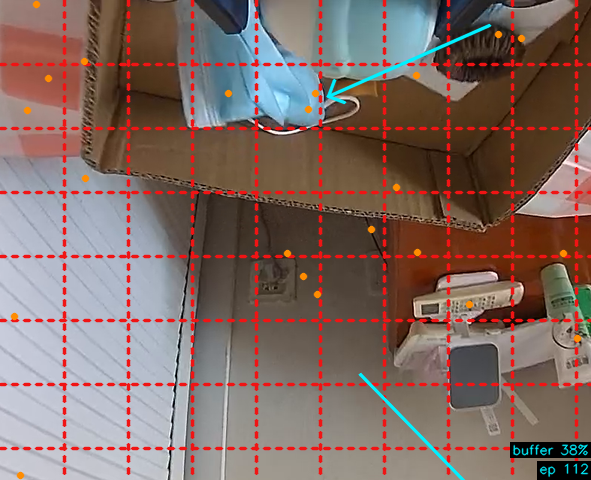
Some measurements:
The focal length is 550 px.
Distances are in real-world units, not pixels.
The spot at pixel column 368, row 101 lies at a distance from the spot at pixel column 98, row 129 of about 0.162 metres.
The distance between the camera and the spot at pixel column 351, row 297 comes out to 0.987 metres.
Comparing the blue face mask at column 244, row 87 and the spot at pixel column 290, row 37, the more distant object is the blue face mask at column 244, row 87.
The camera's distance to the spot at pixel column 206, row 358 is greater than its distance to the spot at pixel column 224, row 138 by 0.612 metres.
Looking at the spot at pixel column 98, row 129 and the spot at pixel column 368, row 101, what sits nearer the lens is the spot at pixel column 98, row 129.
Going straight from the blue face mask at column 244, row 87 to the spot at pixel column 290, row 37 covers 0.116 metres.
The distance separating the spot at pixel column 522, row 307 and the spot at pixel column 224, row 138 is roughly 0.567 metres.
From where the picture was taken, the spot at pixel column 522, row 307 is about 0.737 metres away.
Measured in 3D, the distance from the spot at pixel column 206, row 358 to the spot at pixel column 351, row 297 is 0.273 metres.
